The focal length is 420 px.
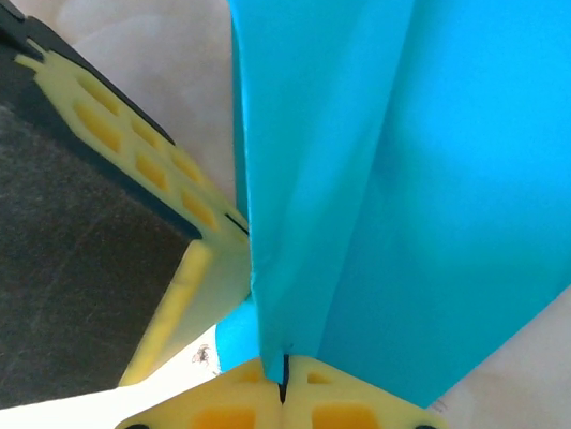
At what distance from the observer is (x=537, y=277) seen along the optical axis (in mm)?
90

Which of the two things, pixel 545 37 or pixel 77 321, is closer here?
pixel 77 321

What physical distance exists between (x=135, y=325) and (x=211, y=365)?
0.159ft

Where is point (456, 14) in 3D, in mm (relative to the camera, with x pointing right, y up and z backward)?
(38, 44, -92)

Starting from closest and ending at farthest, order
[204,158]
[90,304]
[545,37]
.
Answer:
[90,304] → [545,37] → [204,158]

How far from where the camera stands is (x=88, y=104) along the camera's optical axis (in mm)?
73

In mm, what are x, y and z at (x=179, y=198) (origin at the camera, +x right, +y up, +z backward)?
(-19, 3, -77)

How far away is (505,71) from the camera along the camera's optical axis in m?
0.091

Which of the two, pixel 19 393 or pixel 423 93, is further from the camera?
pixel 423 93

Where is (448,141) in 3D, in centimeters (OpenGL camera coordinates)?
(3.6, 1.6, -9.4)

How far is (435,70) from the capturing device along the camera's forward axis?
9.4 centimetres

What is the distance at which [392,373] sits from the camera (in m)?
0.098

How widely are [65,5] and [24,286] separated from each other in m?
0.109

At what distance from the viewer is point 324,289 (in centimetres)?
9.8

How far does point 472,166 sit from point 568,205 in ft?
0.067

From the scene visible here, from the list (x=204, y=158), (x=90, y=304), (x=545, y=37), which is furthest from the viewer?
(x=204, y=158)

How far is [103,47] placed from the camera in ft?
0.418

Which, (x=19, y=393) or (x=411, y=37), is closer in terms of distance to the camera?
(x=19, y=393)

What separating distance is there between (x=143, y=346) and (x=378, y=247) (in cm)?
5.5

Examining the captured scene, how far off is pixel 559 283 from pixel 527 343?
0.049 feet

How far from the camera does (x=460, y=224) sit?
9.4 centimetres

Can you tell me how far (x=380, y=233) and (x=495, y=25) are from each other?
51mm

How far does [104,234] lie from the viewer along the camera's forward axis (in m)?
0.061
